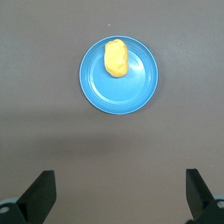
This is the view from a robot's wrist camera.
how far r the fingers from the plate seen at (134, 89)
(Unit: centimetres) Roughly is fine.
42 cm

